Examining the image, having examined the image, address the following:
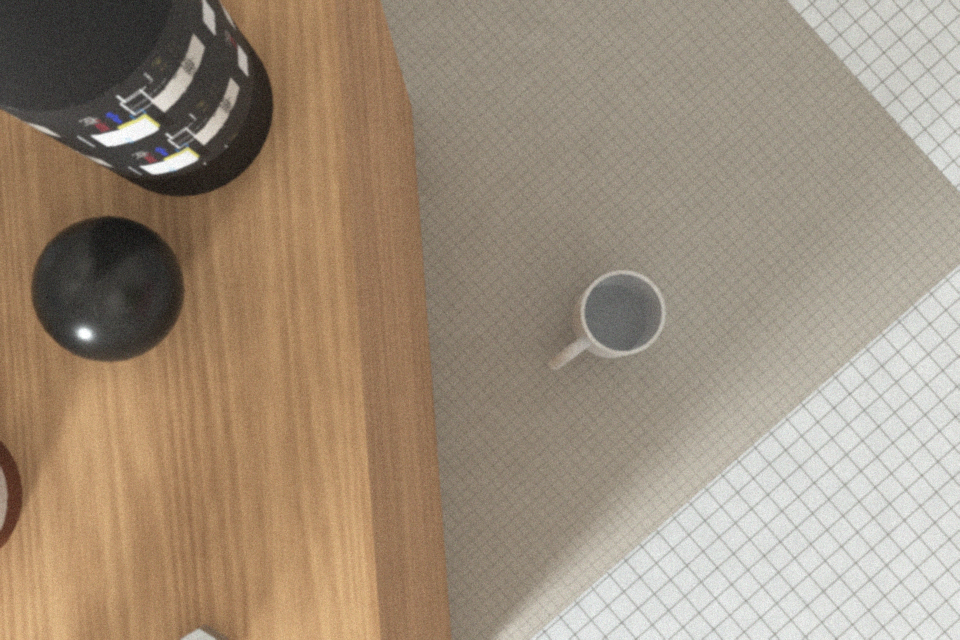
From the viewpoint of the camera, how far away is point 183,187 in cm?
46.0

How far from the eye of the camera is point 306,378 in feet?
1.558

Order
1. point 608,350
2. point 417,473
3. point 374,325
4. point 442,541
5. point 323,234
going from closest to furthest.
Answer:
point 323,234
point 374,325
point 417,473
point 608,350
point 442,541

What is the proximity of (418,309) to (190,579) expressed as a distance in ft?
1.473

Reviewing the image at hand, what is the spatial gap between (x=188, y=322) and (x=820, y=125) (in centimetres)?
71.7

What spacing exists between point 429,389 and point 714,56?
0.392 metres

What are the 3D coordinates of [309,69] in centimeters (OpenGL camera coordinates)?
(-7.1, 10.4, -48.2)

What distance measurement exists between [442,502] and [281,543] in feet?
1.804

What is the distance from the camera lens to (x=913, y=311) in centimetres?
188.4

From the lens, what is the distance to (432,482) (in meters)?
0.907

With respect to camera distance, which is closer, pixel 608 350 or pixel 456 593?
pixel 608 350

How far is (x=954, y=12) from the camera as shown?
1.911 metres

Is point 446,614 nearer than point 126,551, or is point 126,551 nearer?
point 126,551

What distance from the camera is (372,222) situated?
1.883ft

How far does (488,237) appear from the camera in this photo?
1.028 meters

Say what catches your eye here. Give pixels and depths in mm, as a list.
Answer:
- mug [615,317]: 1018 mm

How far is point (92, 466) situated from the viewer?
0.474 m

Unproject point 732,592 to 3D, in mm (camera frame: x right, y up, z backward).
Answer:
(406, -438, -1862)
